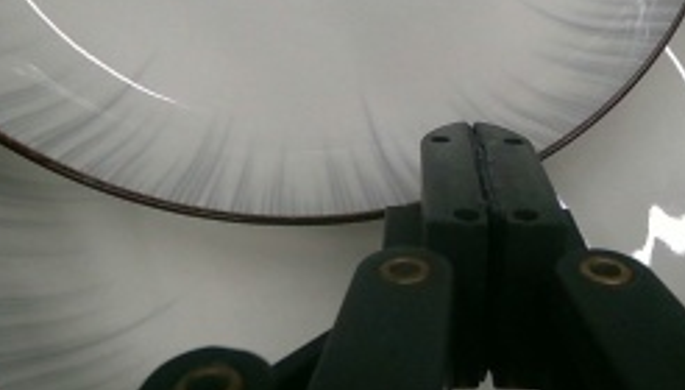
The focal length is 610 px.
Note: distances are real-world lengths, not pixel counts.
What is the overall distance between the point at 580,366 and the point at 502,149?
0.04m

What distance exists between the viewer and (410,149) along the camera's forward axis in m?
0.14

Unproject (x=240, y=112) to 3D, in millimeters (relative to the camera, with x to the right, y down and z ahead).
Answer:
(-23, -19, 145)

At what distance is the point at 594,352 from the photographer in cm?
5.9

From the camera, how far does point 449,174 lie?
0.297ft

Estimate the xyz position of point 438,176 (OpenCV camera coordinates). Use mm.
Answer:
(15, -3, 90)

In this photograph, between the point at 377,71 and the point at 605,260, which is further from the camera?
the point at 377,71

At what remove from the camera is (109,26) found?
0.464ft

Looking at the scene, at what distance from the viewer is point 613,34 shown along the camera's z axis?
0.13 meters

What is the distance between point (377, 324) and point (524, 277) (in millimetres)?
23

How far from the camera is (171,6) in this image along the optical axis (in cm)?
14.6

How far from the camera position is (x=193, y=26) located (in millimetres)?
147

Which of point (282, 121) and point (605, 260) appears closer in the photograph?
point (605, 260)

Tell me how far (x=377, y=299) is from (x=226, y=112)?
0.09 metres

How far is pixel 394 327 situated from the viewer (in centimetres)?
6.3

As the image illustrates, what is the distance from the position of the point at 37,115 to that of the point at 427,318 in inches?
3.73

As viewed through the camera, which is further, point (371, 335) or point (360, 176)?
point (360, 176)

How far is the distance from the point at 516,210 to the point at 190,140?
0.09 meters

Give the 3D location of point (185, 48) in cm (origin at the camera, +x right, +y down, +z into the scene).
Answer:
(-3.6, -3.5, 14.6)

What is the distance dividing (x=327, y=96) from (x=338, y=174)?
0.02 m

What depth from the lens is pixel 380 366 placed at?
5.8 cm
